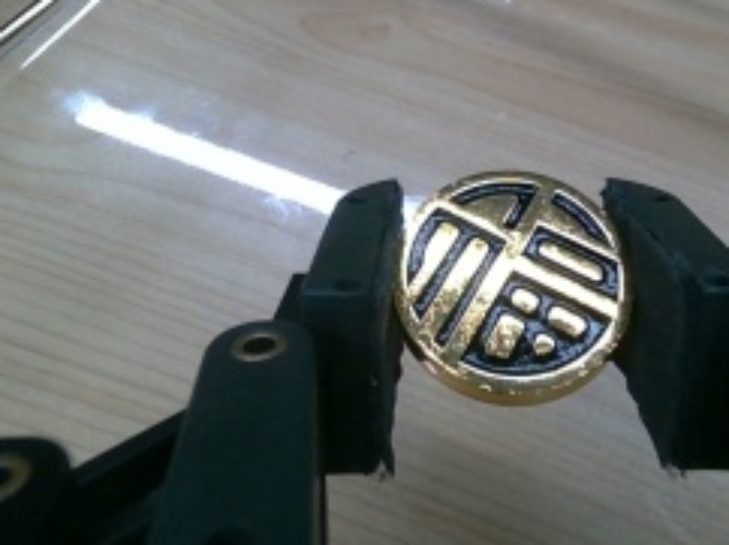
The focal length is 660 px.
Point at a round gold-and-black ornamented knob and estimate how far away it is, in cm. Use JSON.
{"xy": [510, 272], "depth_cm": 8.9}
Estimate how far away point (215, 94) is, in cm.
18.9
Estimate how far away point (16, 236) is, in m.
0.165
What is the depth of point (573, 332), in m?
0.084
